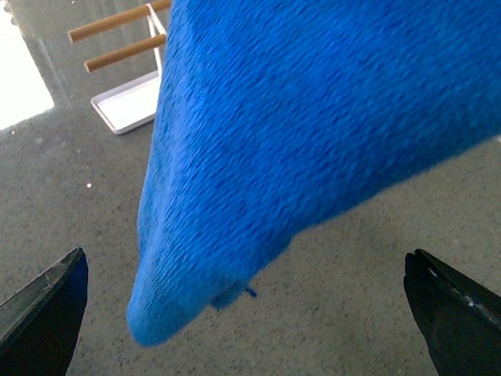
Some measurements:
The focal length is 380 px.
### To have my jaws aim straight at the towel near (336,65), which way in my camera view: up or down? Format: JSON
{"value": "up"}

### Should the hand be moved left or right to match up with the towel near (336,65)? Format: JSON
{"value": "right"}

